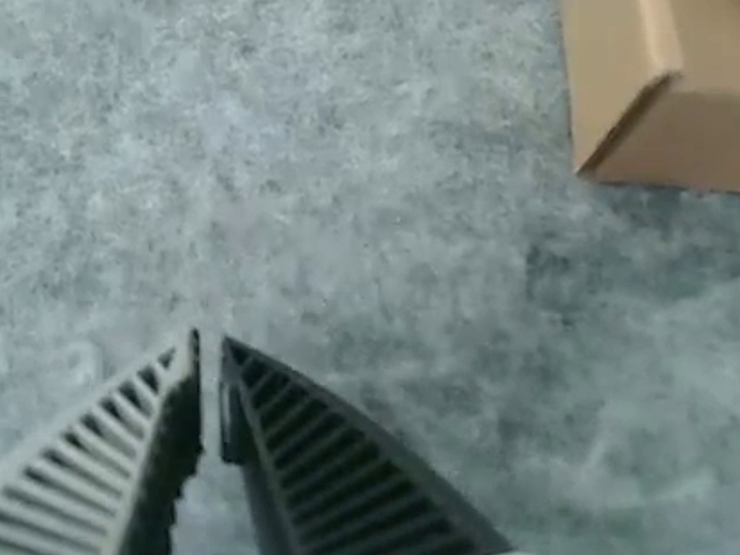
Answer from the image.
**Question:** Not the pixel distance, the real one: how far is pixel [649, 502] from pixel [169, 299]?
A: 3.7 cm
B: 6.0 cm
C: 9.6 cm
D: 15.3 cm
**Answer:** C

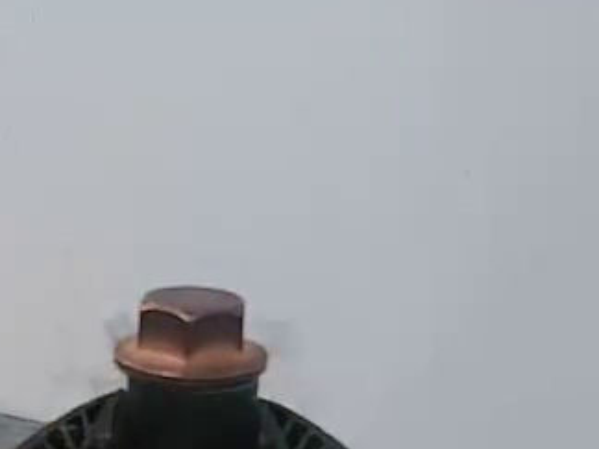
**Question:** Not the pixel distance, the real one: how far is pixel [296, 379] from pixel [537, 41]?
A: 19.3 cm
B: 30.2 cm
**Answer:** A

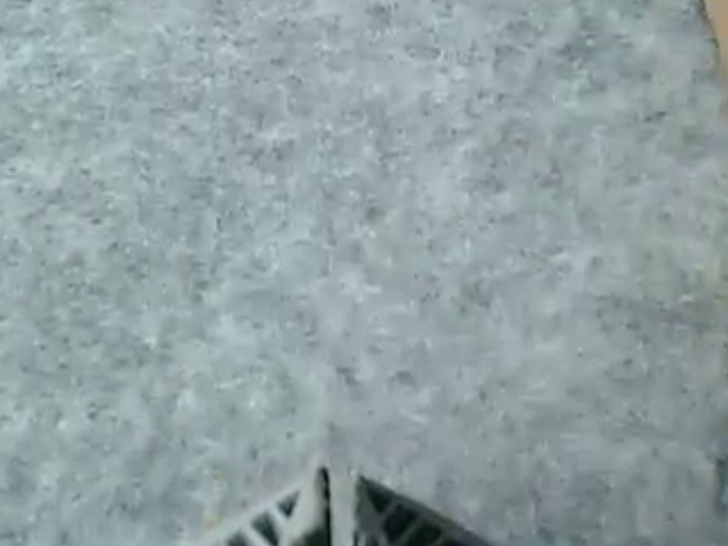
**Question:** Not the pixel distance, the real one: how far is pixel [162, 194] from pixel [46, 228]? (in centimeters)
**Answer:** 2.1 cm

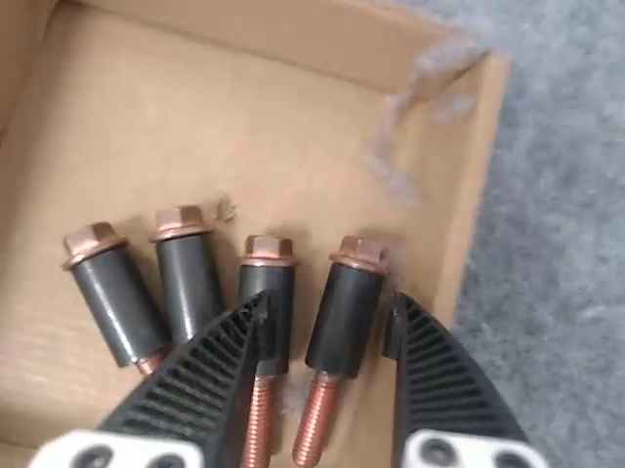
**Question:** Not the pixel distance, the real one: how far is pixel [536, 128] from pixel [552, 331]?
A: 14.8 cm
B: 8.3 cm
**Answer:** B

